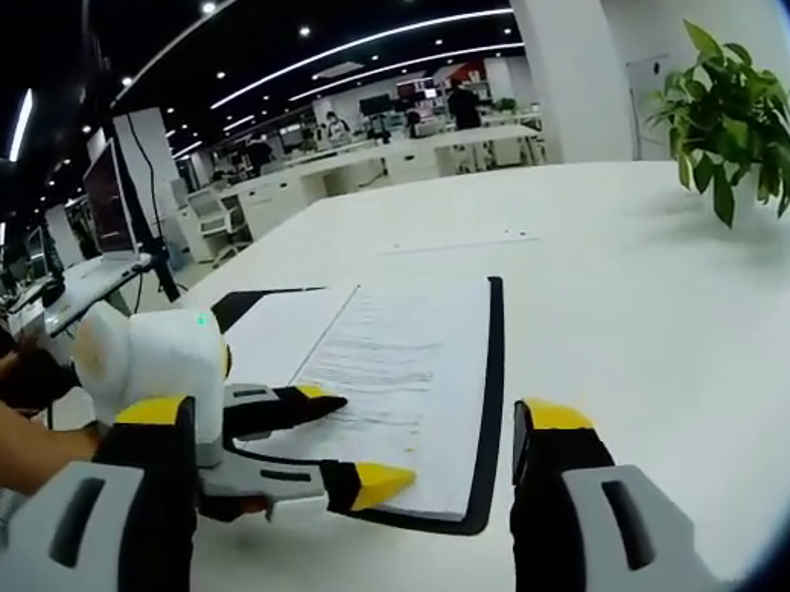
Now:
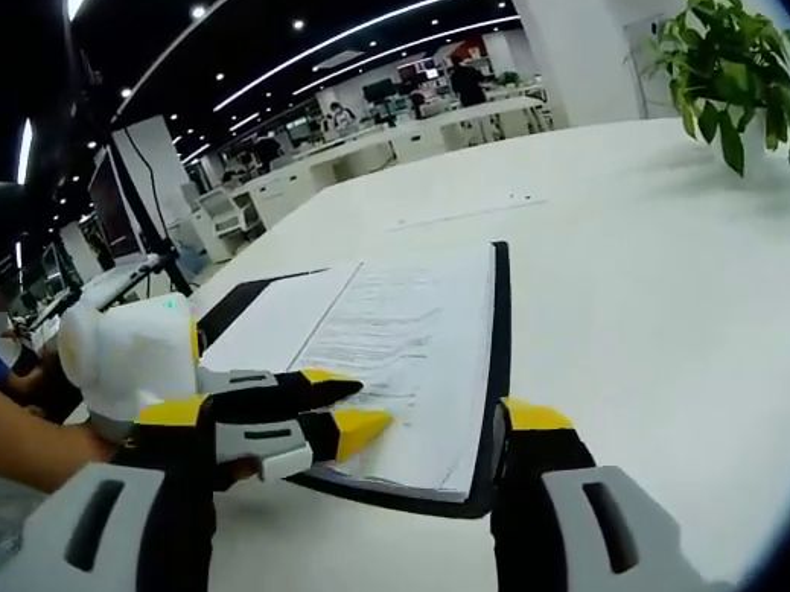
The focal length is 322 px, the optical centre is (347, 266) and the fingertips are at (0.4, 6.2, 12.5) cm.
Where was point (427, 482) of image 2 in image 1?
[426, 505]
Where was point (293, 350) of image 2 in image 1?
[292, 369]
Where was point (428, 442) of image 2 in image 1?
[429, 467]
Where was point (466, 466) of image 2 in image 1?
[463, 489]
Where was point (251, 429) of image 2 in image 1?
[269, 468]
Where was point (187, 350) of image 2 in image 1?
[219, 369]
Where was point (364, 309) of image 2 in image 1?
[362, 333]
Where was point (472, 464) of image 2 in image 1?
[468, 488]
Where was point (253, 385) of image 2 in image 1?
[256, 400]
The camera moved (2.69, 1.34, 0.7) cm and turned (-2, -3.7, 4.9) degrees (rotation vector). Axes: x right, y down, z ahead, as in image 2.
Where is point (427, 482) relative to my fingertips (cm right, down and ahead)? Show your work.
In image 1: (426, 505)
Lens distortion: too large to triangulate
Depth by eye ≈ 14.8 cm
Right of the camera ≈ 4.5 cm
Down from the camera ≈ 12.2 cm
Offset = (right, down, depth) - fingertips = (4.5, 12.2, 14.8) - (0.4, 6.2, 12.5) = (4.1, 6.0, 2.3) cm
Between the fingers? no
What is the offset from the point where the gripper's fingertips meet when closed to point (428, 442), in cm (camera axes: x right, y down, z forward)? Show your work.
In image 1: (429, 467)
Lens distortion: too large to triangulate
Depth by eye ≈ 17.3 cm
Right of the camera ≈ 5.0 cm
Down from the camera ≈ 10.8 cm
Offset = (right, down, depth) - fingertips = (5.0, 10.8, 17.3) - (0.4, 6.2, 12.5) = (4.6, 4.6, 4.8) cm
Between the fingers? no
